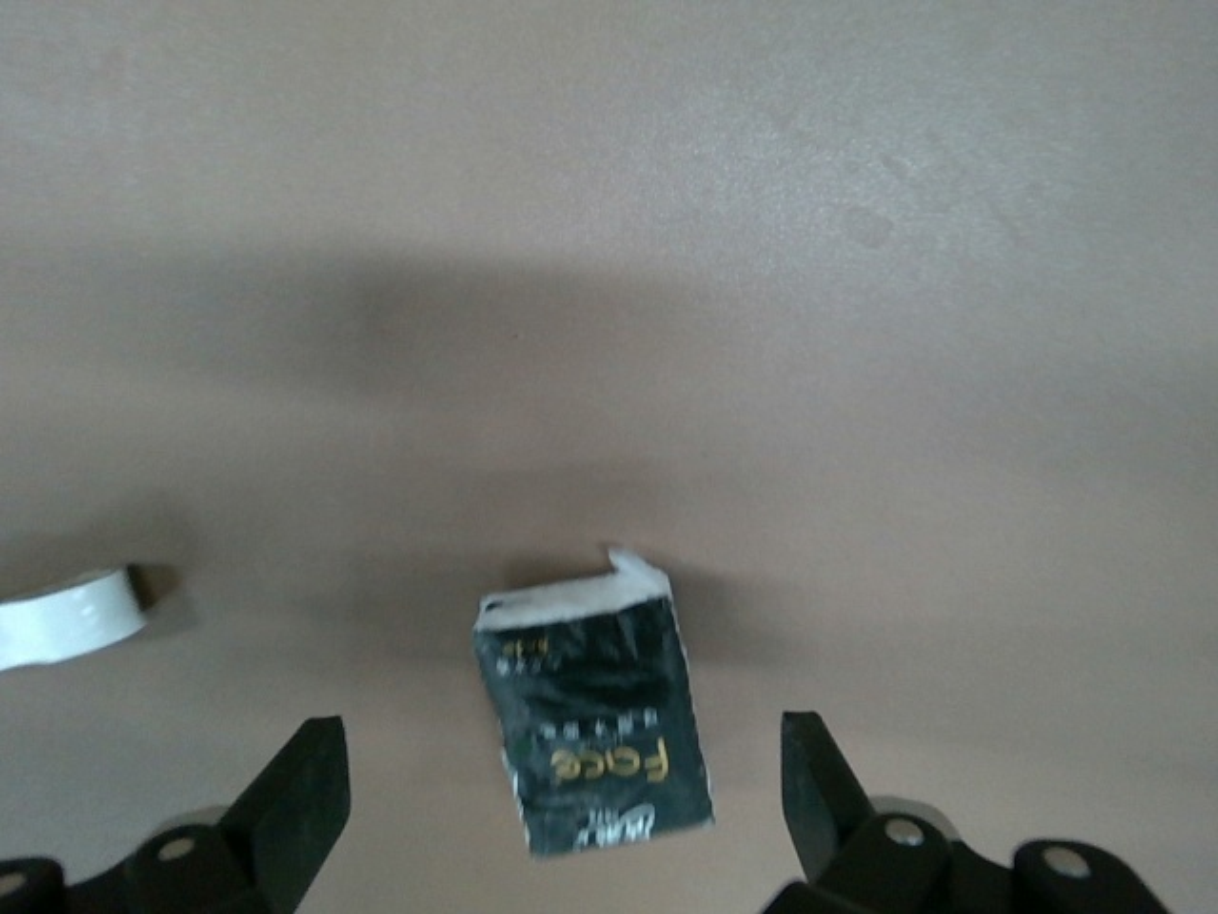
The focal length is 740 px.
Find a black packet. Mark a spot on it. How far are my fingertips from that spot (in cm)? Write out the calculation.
Where the fingertips would meet: at (565, 728), depth: about 16.4 cm
Black packet: at (594, 734), depth: about 18.7 cm
Ahead = object depth - fingertip depth = 18.7 - 16.4 = 2.3 cm
Right of the fingertips: about 0.6 cm
Down from the fingertips: about 1.0 cm
Straight-line distance = sqrt(ahead^2 + right^2 + down^2) = sqrt(2.3^2 + 0.6^2 + 1.0^2) = 2.6 cm
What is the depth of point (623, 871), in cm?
23.7
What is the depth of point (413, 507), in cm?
20.4
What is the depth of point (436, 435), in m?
0.198
